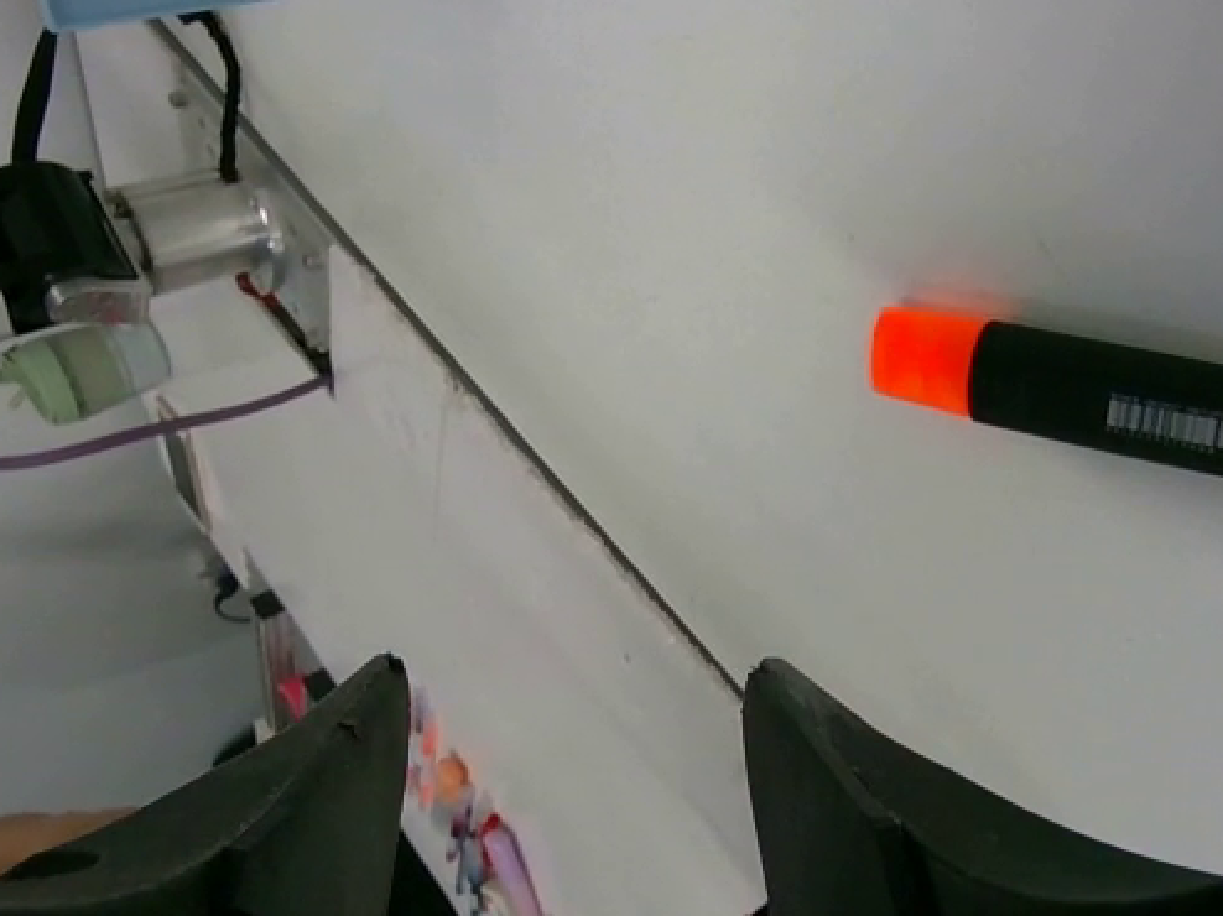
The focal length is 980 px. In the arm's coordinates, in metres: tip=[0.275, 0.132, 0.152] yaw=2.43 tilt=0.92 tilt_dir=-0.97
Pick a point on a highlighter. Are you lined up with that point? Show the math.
Highlighter: at (1216, 419)
Spot straight below the gripper: (1094, 378)
Offset right in the picture ≈ 0.028 m
Offset up in the picture ≈ 0.001 m
Picture right, in the arm's axes = (cos(yaw), sin(yaw)) = (cos(2.43), sin(2.43)) = (-0.757, 0.653)
Picture up, in the arm's axes = (-sin(yaw), cos(yaw)) = (-0.653, -0.757)
Move = offset right * picture right + offset up * picture up = 0.028 * (-0.757, 0.653) + 0.001 * (-0.653, -0.757) = (-0.022, 0.018) m
Goal = tip + move = (0.275, 0.132) + (-0.022, 0.018) = (0.253, 0.150) m
Distance to move = sqrt((-0.022)^2 + 0.018^2) = 0.028 m
Lined up (within 0.02 m)? 0.028 >= 0.02, so no
